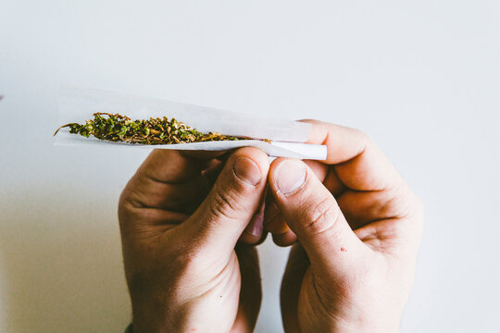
in the picture how much farther away the surface at (145, 253) is than the surface at (244, 178)
Use meters. Digits only. 0.031
Which is closer to the camera if you compare the surface at (14, 112) and the white rolling paper? white rolling paper
Depth check: which is nearer the camera, the plant material or the surface at (171, 193)? plant material
Between the white rolling paper at (192, 117) and the plant material at (141, 130), how far is it? Use meters. Digits only. 0.022
The surface at (171, 193) from the surface at (145, 253), distance? Use meters. Digits only. 0.043
